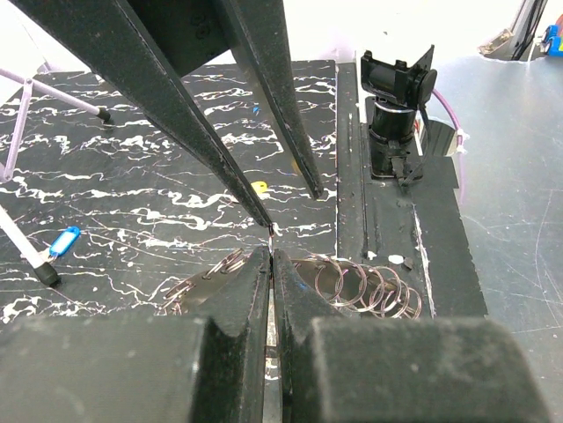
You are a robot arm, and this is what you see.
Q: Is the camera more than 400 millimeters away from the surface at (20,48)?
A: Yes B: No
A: A
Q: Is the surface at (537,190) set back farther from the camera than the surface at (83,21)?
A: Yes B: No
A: A
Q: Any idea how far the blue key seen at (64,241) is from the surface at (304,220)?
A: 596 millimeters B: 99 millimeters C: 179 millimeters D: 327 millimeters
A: D
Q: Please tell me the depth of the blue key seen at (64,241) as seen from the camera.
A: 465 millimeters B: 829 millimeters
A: A
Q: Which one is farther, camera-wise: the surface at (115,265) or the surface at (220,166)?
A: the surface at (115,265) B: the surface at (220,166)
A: A
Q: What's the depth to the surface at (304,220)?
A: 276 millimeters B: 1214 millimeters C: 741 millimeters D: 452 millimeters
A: D
